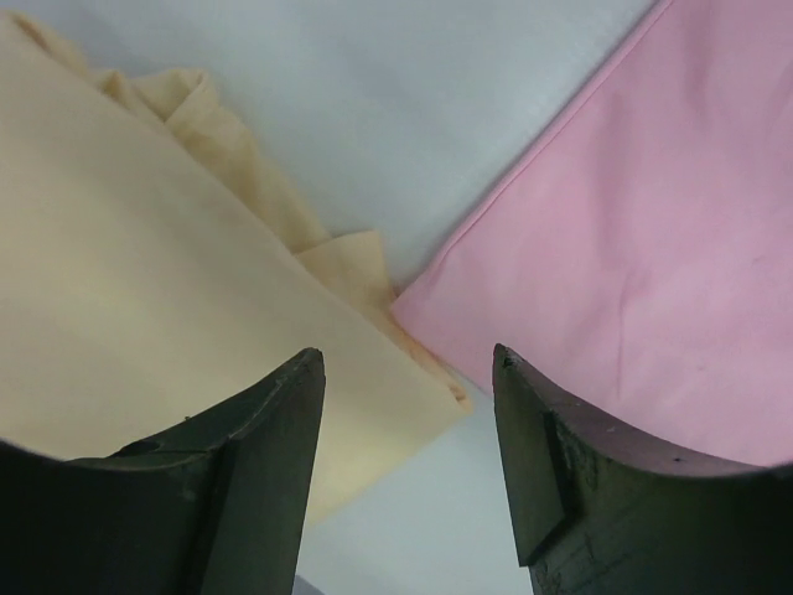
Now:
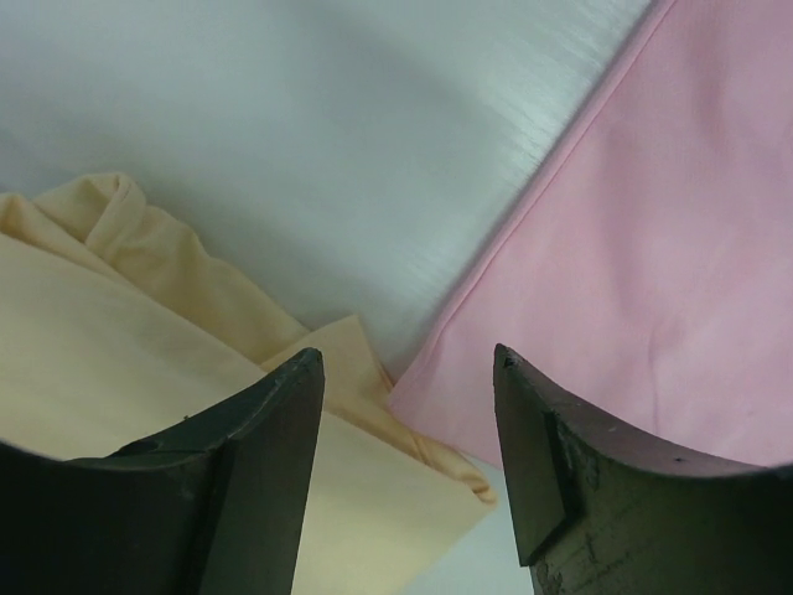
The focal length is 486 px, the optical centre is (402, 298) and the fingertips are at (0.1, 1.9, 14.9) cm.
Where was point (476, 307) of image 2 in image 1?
[479, 235]
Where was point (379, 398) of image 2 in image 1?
[385, 306]
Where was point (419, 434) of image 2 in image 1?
[415, 340]
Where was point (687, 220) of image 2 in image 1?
[666, 182]
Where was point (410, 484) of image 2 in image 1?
[403, 386]
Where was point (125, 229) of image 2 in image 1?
[199, 118]
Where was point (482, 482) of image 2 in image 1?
[462, 393]
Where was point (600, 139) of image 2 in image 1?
[604, 101]
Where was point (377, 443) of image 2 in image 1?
[379, 339]
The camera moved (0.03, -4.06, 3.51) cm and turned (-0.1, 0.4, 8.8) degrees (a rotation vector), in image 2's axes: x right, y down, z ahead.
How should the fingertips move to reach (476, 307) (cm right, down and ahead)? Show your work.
In image 1: (479, 235)
Lens distortion: small
Corrected for the turn = (479, 235) rotated by (0.1, -0.4, -8.8) degrees = (465, 223)
Disparity in y = 223 - 307 = -84 px
Pixels from centre = 223 - 298 = -75 px
Depth = (focal length × move down - pixels from centre × move ahead) / disparity = (486 × (-4.06) - (-75) × 3.51) / (-84) = (-1973.16 - (-263.25)) / (-84) = -1709.91 / (-84) = 20.4 cm
Right of the camera = (x - centre x) × depth / focal length = (476 - 402) × 20.4 / 486 = 3.1 cm
Down from the camera = (y - centre y) × depth / focal length = (307 - 298) × 20.4 / 486 = 0.4 cm
Offset = (right, down, depth) - fingertips = (3.1, 0.4, 20.4) - (0.1, 1.9, 14.9) = (3.0, -1.5, 5.5) cm
If I closed now, would that point be between the fingertips? no
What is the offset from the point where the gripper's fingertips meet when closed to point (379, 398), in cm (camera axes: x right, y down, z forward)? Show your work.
In image 1: (385, 306)
Lens distortion: small
Corrected for the turn = (385, 306) rotated by (0.1, -0.4, -8.8) degrees = (383, 308)
Disparity in y = 308 - 398 = -90 px
Pixels from centre = 308 - 298 = 10 px
Depth = (focal length × move down - pixels from centre × move ahead) / disparity = (486 × (-4.06) - 10 × 3.51) / (-90) = (-1973.16 - 35.1) / (-90) = -2008.26 / (-90) = 22.3 cm
Right of the camera = (x - centre x) × depth / focal length = (379 - 402) × 22.3 / 486 = -1.1 cm
Down from the camera = (y - centre y) × depth / focal length = (398 - 298) × 22.3 / 486 = 4.6 cm
Offset = (right, down, depth) - fingertips = (-1.1, 4.6, 22.3) - (0.1, 1.9, 14.9) = (-1.2, 2.7, 7.4) cm
If I closed now, would that point be between the fingertips? no
